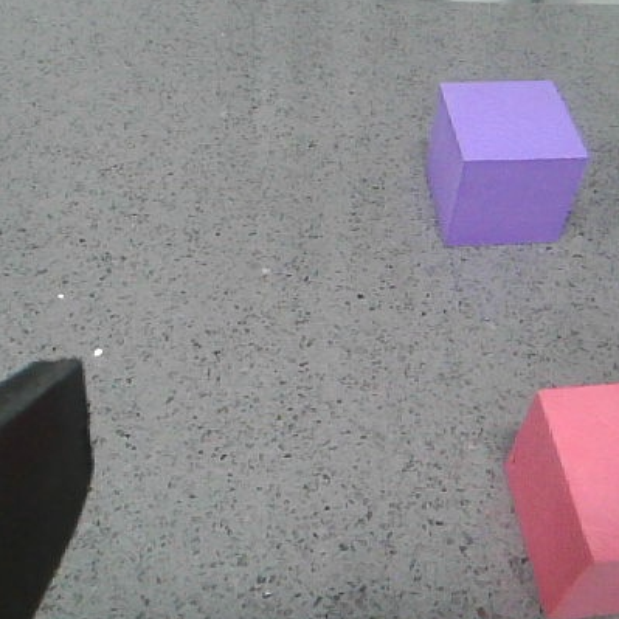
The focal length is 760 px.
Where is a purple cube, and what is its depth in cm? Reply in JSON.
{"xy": [506, 163], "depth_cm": 35.3}
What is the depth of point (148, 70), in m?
0.481
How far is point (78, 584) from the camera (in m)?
0.271
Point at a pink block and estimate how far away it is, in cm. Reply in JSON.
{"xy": [599, 565], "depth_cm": 23.0}
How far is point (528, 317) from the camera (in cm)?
36.3
